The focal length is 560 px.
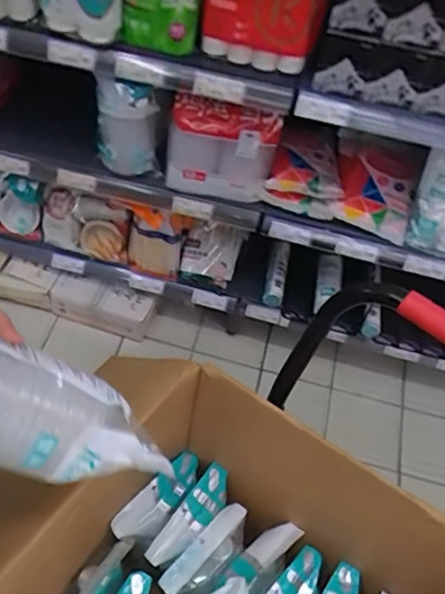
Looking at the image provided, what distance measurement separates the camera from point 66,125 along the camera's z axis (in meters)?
1.343

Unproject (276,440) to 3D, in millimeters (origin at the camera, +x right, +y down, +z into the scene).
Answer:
(76, 204, 787)

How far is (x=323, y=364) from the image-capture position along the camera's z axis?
1.609 metres

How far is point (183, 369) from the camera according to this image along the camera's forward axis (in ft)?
2.603

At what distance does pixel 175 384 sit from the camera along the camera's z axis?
0.807 meters

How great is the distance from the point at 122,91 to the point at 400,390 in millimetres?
1018

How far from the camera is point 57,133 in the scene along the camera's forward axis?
53.88 inches

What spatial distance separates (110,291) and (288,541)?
0.880 meters

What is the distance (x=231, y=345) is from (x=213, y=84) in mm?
789

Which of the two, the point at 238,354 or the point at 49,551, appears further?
the point at 238,354

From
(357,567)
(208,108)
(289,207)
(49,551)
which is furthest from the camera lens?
(289,207)

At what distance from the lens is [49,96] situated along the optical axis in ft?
4.421

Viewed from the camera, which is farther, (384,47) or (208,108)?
(208,108)

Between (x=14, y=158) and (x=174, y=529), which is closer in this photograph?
(x=174, y=529)

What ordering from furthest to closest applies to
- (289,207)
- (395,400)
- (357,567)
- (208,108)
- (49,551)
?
(395,400), (289,207), (208,108), (357,567), (49,551)

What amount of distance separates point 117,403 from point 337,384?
1.129 metres

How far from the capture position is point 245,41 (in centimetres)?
102.3

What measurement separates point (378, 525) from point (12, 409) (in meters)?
0.545

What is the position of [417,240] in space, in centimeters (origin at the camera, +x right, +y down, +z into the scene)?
(39.6, -11.1, 120.5)

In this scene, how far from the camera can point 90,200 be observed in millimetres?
1425

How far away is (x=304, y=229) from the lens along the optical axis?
49.44 inches

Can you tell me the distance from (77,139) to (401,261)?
0.776 metres

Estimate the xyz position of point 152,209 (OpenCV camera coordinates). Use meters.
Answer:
(-0.164, -0.201, 1.333)
